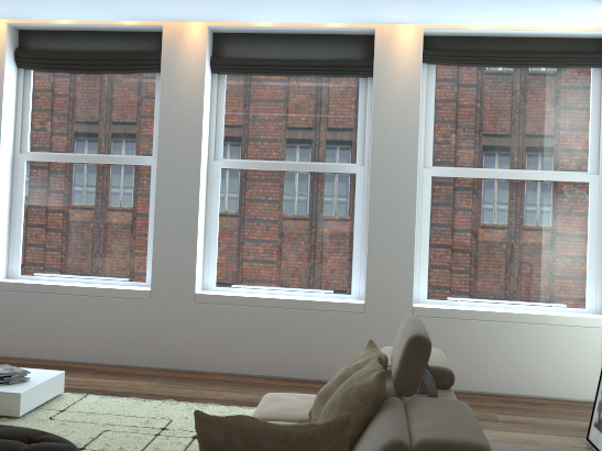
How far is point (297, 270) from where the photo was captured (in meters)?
8.69

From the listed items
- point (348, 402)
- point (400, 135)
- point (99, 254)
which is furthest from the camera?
point (99, 254)

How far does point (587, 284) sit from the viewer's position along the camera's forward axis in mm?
8502

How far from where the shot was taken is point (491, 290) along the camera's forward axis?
8566mm

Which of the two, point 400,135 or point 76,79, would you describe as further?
point 76,79

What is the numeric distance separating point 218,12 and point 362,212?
218cm

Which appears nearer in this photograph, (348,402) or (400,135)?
(348,402)

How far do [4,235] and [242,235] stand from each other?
7.19 ft

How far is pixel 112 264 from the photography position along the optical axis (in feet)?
28.9

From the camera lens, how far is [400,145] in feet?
27.2

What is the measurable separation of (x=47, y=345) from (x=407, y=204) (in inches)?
133

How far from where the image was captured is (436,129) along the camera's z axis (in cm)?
862

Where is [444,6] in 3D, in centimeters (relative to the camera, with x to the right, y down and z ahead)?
(106, -163, 731)

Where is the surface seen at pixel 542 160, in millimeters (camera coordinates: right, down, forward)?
(2049, -567, 8560)

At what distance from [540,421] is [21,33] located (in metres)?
5.56

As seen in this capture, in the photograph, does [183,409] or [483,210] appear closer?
[183,409]

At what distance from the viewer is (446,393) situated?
4788 mm

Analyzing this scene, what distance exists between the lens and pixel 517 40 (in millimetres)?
8477

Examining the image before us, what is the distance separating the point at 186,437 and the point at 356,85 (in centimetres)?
388

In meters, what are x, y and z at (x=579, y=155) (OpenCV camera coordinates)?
(2.35, -0.60, 8.54)

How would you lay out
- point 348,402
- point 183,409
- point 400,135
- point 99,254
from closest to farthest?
point 348,402, point 183,409, point 400,135, point 99,254

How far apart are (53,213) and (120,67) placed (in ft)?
4.88

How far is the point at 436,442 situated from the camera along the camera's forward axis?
3290 millimetres
